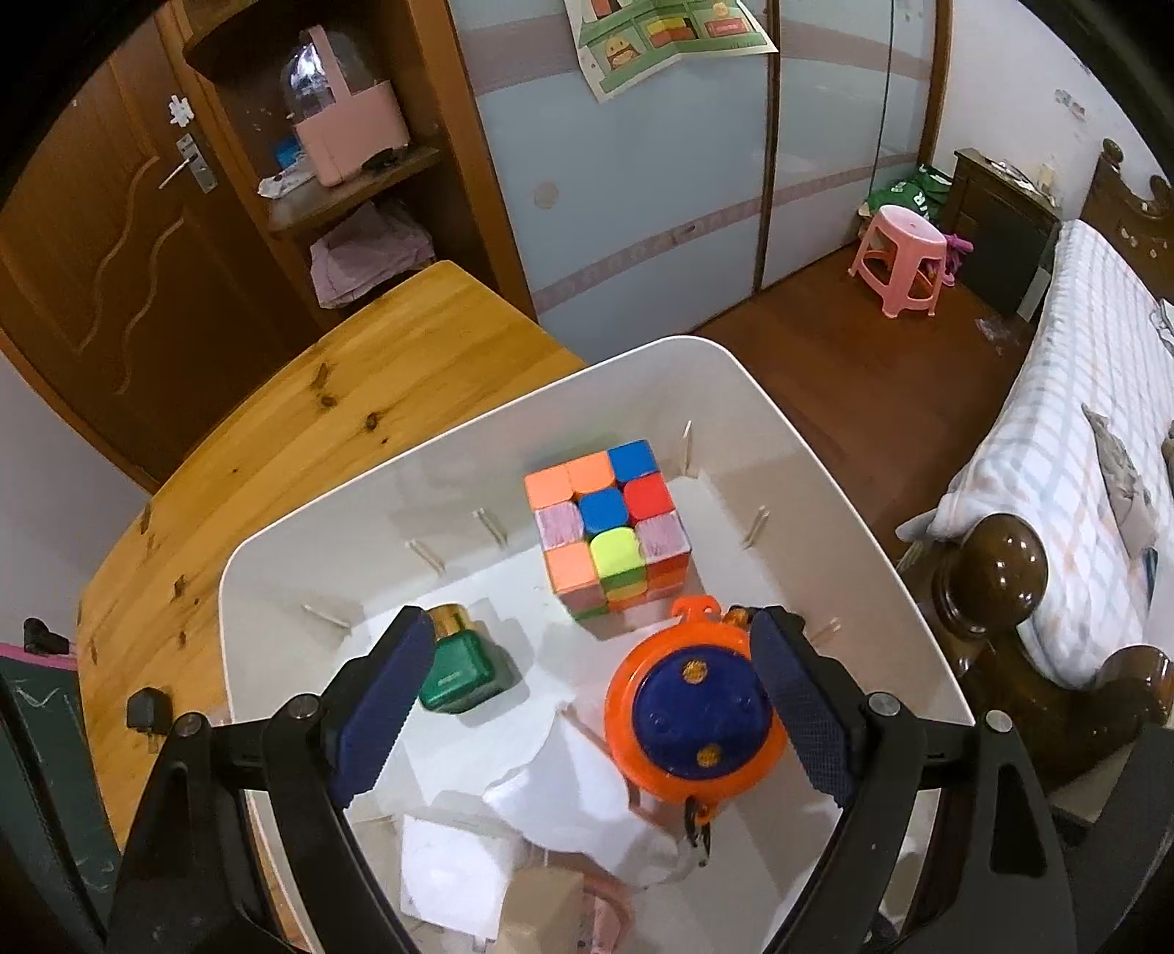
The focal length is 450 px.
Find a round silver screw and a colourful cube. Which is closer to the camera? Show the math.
Round silver screw: at (882, 704), depth ≈ 6.8 cm
Colourful cube: at (617, 551), depth ≈ 17.1 cm
Depths: 6.8 < 17.1
Answer: round silver screw
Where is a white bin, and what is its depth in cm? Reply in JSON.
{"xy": [340, 558], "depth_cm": 19.3}
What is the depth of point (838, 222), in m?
1.263
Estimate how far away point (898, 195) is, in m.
1.212
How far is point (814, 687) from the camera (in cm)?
7.7
